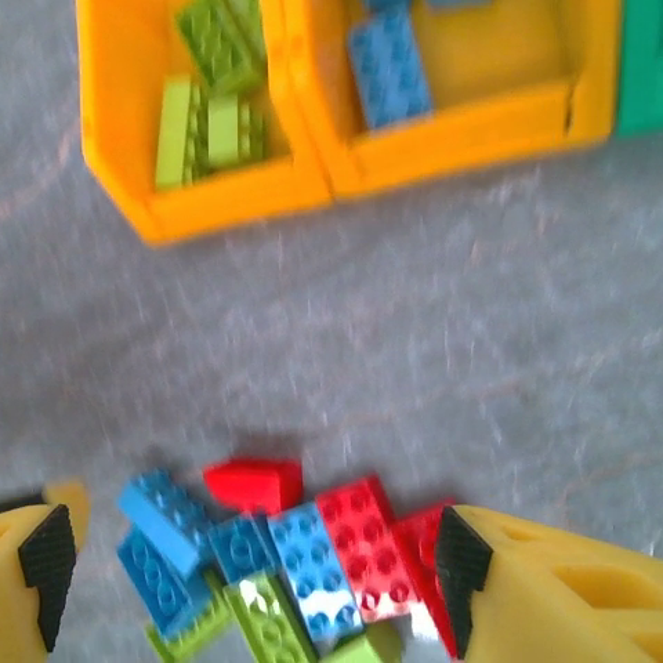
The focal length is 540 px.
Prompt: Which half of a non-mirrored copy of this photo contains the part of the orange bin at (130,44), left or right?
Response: Left.

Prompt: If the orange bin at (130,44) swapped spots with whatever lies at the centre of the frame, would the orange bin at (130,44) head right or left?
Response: Right.

